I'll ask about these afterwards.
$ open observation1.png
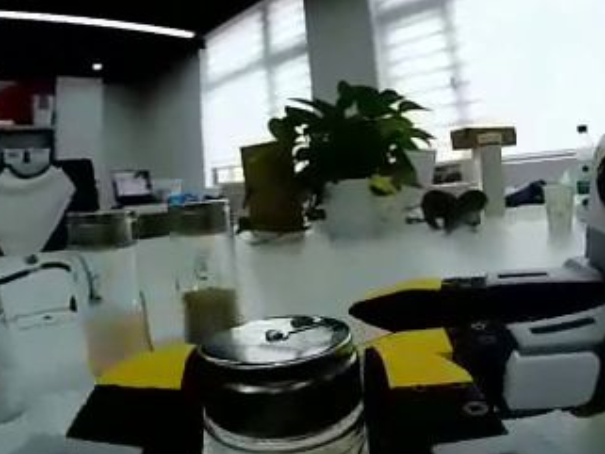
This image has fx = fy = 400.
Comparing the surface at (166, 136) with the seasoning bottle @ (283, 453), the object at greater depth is the surface at (166, 136).
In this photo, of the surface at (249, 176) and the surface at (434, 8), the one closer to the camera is the surface at (249, 176).
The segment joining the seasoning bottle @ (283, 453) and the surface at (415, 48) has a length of 8.9 feet.
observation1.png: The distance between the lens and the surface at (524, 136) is 6.6 feet.
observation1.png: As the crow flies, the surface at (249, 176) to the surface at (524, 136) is 5.7 feet.
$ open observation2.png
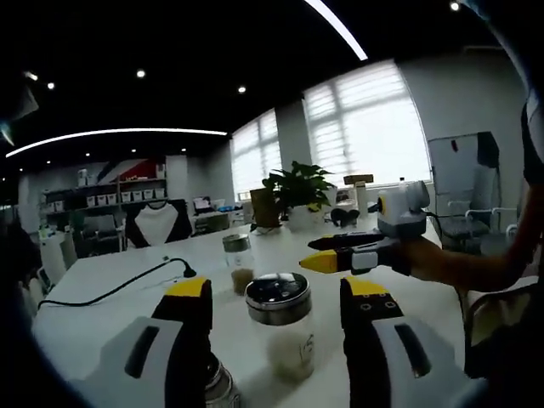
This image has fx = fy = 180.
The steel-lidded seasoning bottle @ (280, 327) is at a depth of 0.4 feet.
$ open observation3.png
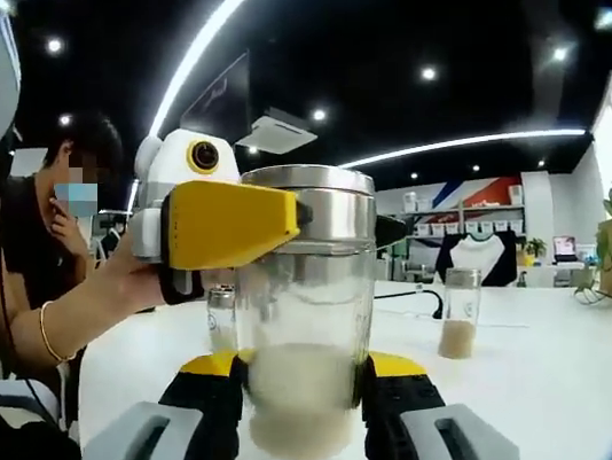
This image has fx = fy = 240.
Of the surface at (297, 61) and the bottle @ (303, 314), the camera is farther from the surface at (297, 61).
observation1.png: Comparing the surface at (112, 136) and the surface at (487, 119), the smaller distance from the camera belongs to the surface at (487, 119).
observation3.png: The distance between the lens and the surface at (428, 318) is 1.5 feet.
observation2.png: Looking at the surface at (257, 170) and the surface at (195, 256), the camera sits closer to the surface at (195, 256).
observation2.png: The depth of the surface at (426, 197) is 0.6 feet.
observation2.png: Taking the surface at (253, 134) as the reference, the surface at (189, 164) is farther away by 3.8 feet.
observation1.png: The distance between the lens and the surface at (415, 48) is 7.8 feet.
